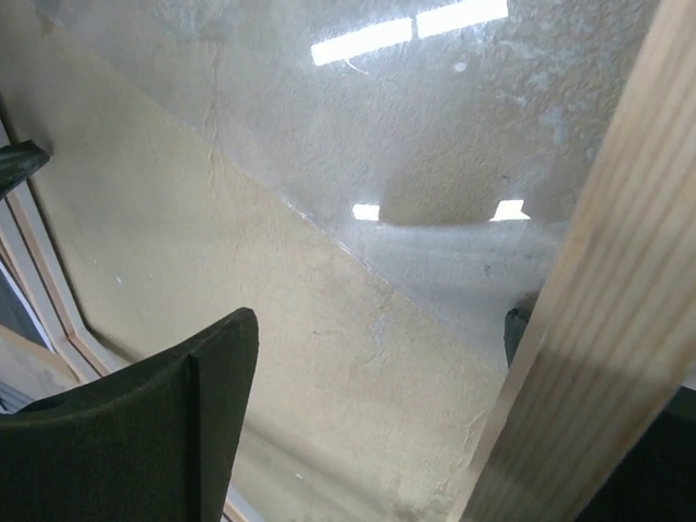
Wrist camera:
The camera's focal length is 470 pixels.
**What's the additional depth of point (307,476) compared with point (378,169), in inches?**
Just about 5.6in.

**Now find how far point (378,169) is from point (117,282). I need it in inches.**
~8.5in

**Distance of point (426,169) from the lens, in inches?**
I'd estimate 5.5in.

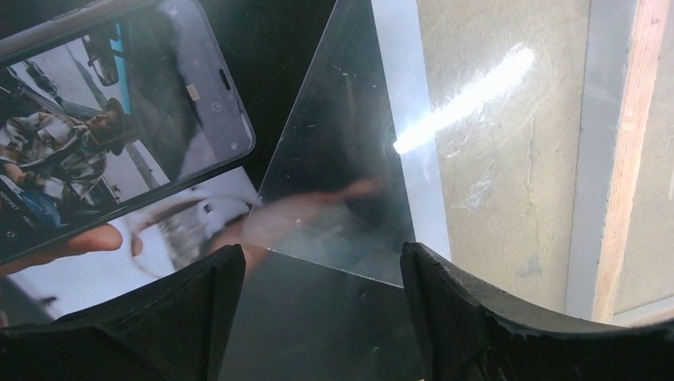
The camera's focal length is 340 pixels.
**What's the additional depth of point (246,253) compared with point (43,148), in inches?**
Just about 1.4in.

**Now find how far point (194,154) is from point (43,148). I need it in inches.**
~2.2in

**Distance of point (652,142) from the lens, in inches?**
I'd estimate 7.1in.

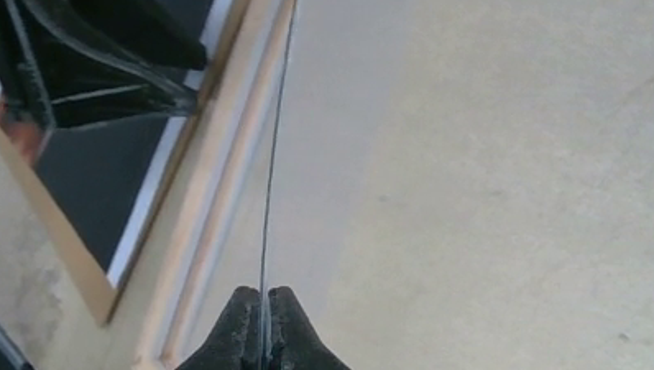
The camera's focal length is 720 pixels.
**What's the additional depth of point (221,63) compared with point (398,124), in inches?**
Just about 3.5in.

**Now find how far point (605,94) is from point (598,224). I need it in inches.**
~1.8in

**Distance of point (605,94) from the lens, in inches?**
I'd estimate 10.4in.

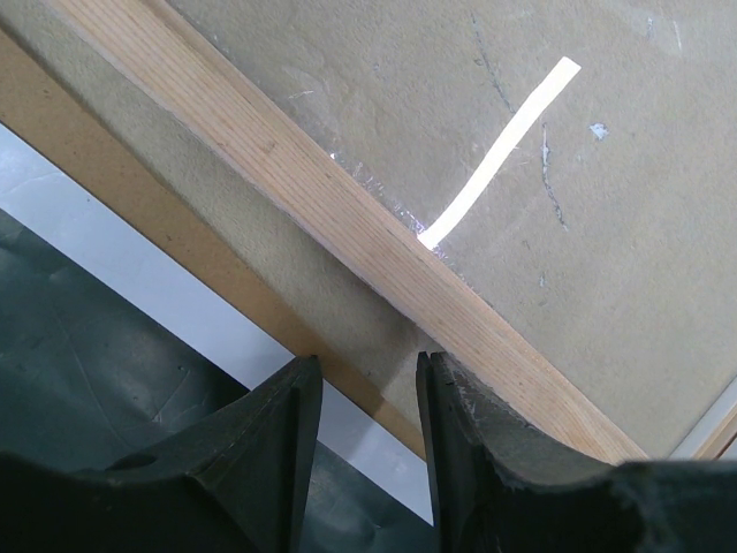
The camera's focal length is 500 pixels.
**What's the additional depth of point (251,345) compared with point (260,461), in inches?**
Just about 2.3in.

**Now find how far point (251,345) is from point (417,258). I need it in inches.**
~2.1in

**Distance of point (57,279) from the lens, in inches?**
I'd estimate 5.1in.

